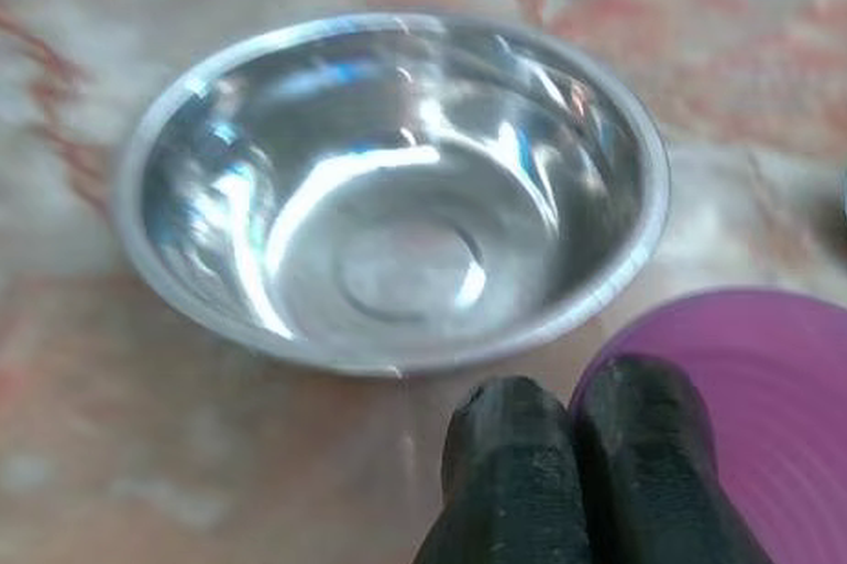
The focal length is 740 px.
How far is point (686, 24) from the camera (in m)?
0.34
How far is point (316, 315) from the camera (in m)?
0.22
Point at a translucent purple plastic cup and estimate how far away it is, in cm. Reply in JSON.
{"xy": [844, 522], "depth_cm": 13.6}
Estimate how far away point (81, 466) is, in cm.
19.6
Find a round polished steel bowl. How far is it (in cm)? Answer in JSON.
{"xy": [395, 184], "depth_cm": 24.8}
